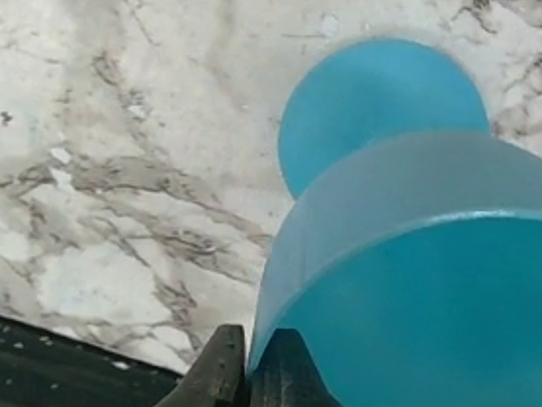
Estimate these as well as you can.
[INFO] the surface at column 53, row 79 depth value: 0.298 metres
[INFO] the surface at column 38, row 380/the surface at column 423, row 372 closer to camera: the surface at column 423, row 372
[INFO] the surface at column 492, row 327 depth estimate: 0.176 metres
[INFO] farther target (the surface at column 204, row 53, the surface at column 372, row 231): the surface at column 204, row 53
